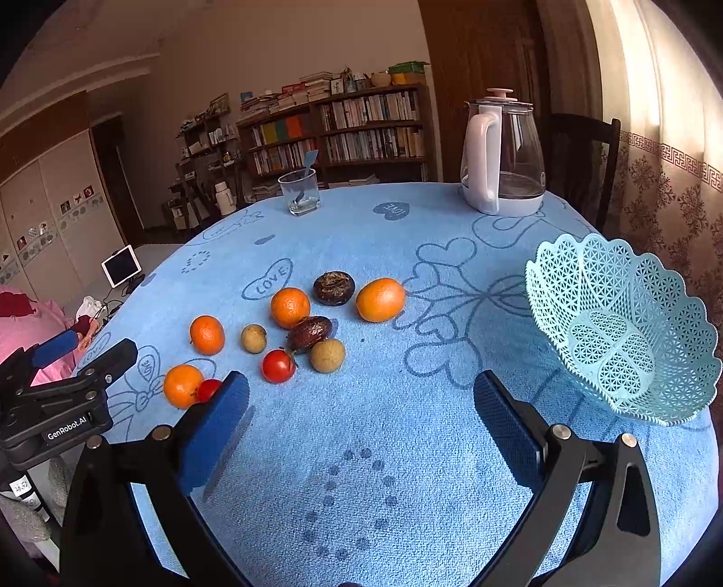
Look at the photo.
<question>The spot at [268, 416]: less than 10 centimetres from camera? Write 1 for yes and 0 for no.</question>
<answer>0</answer>
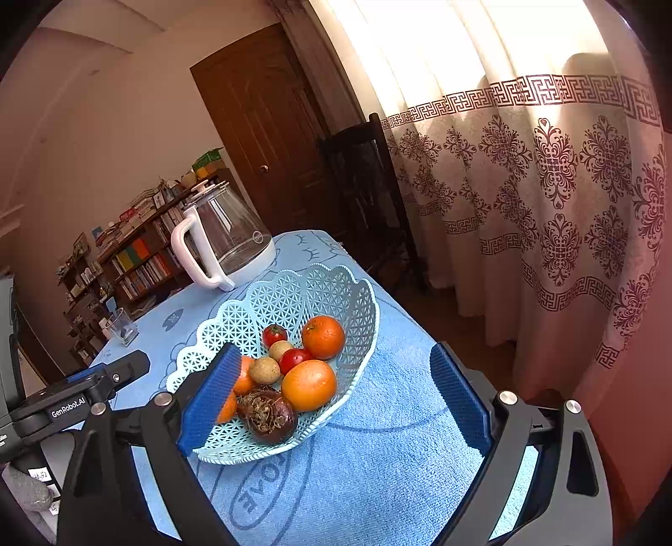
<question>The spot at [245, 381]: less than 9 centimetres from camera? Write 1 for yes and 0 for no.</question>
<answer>0</answer>
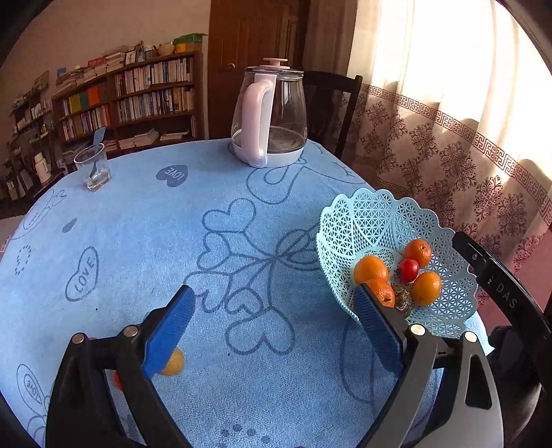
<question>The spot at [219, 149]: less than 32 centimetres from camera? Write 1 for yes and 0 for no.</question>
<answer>0</answer>
